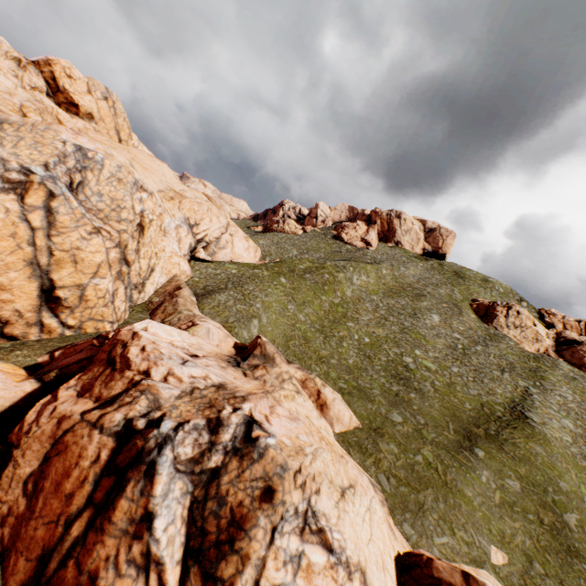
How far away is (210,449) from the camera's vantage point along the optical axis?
37.5 ft

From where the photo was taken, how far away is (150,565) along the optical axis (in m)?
8.74

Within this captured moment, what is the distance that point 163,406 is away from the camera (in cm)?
1267

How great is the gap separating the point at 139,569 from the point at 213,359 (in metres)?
13.8

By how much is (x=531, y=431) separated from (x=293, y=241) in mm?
61051

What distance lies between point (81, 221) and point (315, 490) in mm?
23272

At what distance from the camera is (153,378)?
14.3 m

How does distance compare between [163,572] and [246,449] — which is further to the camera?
[246,449]

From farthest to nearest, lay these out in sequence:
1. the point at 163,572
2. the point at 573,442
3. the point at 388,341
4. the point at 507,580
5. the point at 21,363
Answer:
the point at 388,341, the point at 573,442, the point at 21,363, the point at 507,580, the point at 163,572

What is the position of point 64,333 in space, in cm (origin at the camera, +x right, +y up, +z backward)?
(-1808, -322, -2319)

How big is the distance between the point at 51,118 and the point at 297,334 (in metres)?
35.3

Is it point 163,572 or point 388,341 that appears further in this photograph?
point 388,341

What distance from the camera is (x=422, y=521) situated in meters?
16.6

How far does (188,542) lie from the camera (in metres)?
9.66

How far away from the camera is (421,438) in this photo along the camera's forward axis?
23703mm

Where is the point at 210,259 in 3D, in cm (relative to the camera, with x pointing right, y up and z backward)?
(-1208, 487, -4272)

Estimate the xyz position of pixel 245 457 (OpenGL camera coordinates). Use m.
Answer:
(-1.80, -6.28, -11.20)

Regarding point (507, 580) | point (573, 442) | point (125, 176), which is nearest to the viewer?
point (507, 580)

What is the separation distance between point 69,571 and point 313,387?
17077 mm

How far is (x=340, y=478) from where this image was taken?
39.6 feet

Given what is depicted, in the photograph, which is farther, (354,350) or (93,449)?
(354,350)

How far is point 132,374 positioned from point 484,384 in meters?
38.5

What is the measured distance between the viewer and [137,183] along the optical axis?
1040 inches
